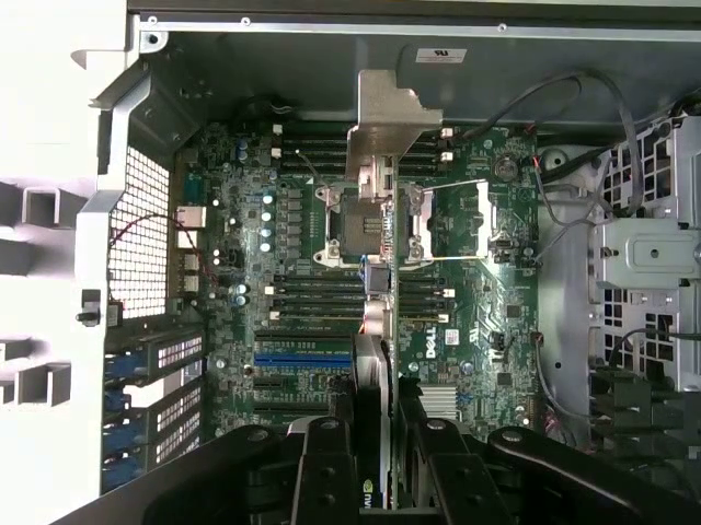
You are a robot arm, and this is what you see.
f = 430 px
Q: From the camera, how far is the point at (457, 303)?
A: 14.6 inches
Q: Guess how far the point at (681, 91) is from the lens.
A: 12.3 inches
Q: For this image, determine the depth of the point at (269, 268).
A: 14.6 inches
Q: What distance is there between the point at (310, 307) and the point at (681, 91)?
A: 12.8 inches
